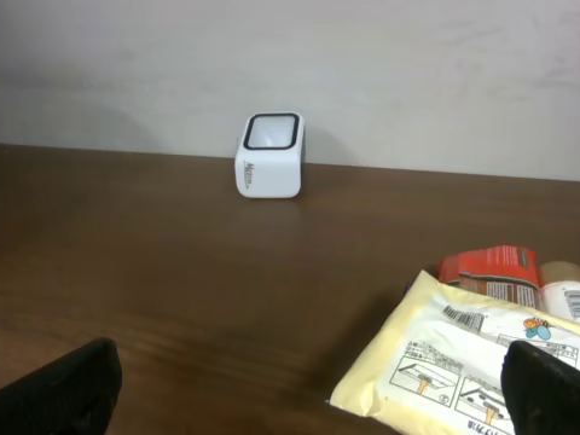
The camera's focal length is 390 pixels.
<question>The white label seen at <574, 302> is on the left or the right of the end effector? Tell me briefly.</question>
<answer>Should be right.</answer>
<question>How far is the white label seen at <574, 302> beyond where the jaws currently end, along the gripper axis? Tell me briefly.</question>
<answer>Looks like 156 mm.</answer>
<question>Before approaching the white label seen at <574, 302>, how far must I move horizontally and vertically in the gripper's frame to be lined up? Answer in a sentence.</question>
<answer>Move 188 mm right and 100 mm down.</answer>
